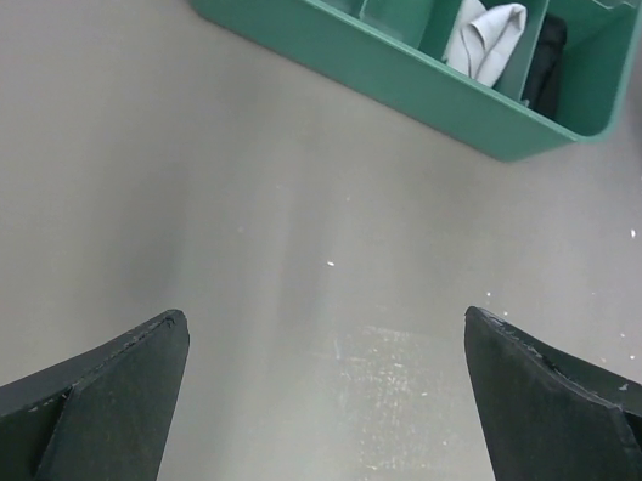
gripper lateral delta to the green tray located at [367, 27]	right by 0.9 in
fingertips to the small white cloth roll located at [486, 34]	11.2 in
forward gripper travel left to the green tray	7.7 in
